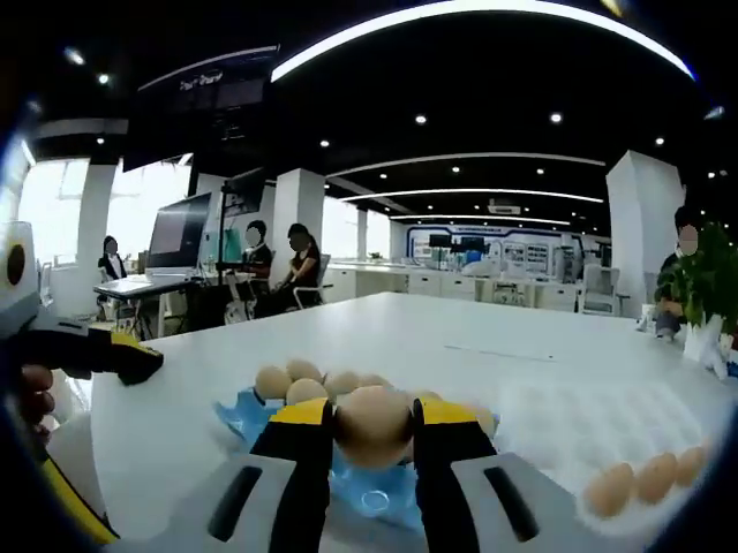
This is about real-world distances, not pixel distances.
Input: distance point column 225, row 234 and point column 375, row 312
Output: It comes to 1443 mm.
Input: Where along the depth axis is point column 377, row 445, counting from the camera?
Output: It's 88 mm away.
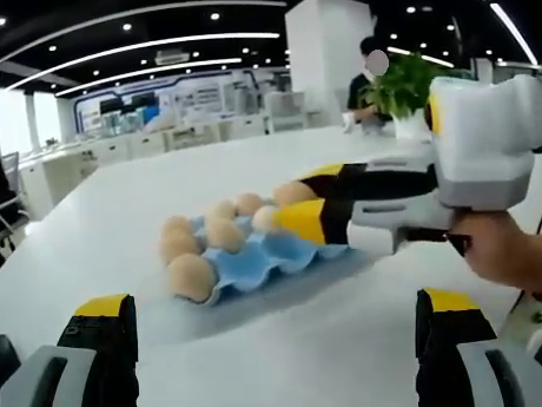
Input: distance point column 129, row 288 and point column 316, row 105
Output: It comes to 3862 mm.
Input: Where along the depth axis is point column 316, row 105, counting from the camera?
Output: It's 3642 mm away.
